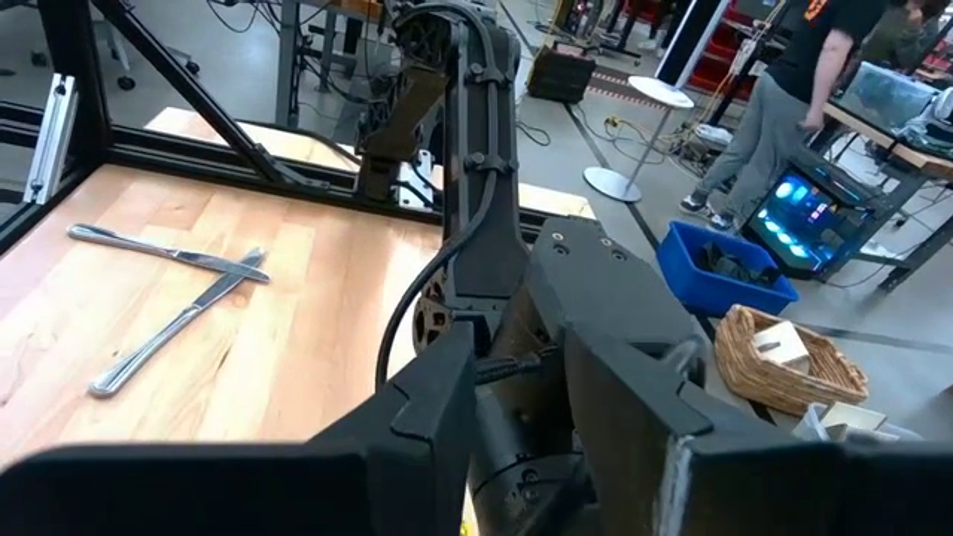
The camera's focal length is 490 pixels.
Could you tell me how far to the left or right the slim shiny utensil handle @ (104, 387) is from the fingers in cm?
left by 32 centimetres

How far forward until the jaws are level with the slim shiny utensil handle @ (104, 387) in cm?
about 24 centimetres

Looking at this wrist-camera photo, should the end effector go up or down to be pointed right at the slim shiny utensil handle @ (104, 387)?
down

